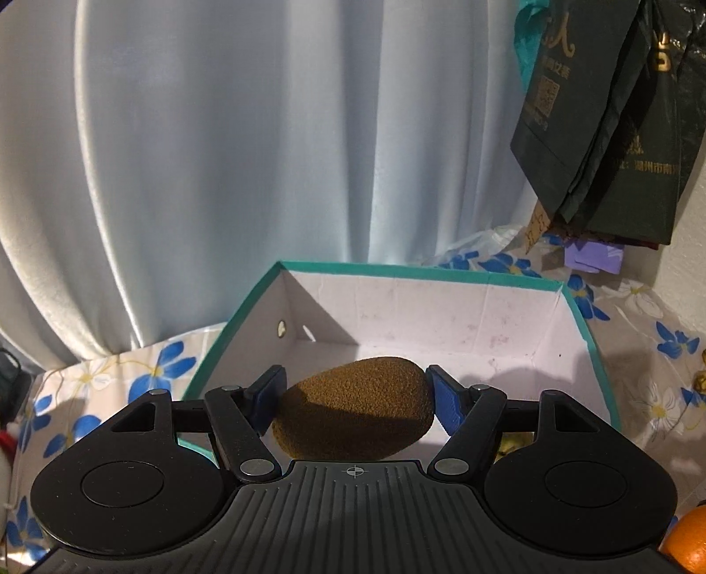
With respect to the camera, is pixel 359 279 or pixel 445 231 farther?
pixel 445 231

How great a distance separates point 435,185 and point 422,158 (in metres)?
0.050

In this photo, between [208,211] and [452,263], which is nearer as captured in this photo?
[208,211]

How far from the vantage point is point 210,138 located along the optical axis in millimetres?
298

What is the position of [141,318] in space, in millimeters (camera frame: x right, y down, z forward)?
(-268, 34, 355)

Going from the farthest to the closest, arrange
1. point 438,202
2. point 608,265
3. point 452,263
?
point 452,263 > point 438,202 > point 608,265

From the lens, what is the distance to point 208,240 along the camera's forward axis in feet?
1.179

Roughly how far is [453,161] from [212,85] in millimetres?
325

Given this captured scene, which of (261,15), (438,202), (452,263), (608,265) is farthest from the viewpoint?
(452,263)

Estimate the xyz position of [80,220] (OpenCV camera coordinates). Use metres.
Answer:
(-0.297, -0.078, 0.261)

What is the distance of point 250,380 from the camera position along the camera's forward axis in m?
0.286

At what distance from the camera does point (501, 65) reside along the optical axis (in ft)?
1.143

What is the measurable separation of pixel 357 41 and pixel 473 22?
16.4 centimetres

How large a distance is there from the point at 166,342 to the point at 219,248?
0.488ft

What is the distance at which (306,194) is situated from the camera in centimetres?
39.2

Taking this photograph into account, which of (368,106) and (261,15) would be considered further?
(368,106)

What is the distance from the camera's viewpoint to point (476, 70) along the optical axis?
13.69 inches

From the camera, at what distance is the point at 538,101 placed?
0.304 m

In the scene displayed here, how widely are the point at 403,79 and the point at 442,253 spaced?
0.277 meters

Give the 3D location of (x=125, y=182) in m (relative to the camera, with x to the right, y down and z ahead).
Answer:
(-0.230, -0.110, 0.262)

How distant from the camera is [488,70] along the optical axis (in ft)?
1.161

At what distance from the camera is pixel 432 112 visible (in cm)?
36.7

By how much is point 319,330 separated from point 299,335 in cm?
2.7
